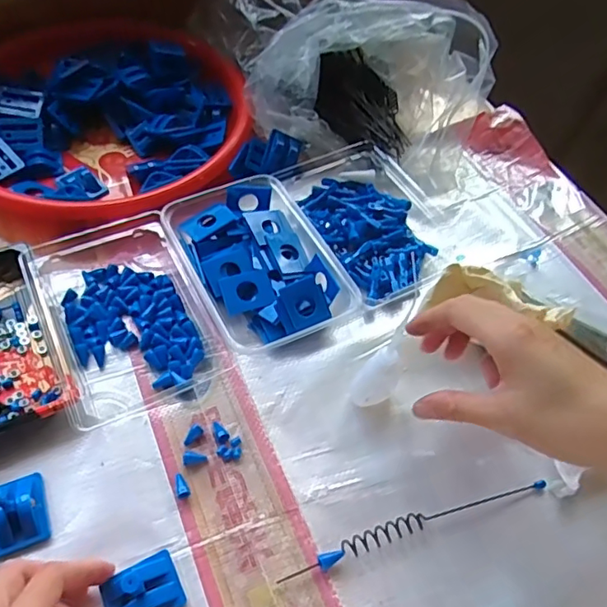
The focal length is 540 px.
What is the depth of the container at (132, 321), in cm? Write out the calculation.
Endpoints: (140, 215), (191, 408)
Physical size ≈ 15.9 cm
Size in the image = √((191 − 140)² + (408 − 215)²) = 200 px
Depth = focal length × physical size ÷ size in the image = 540 × 15.9 ÷ 200 = 42.9 cm
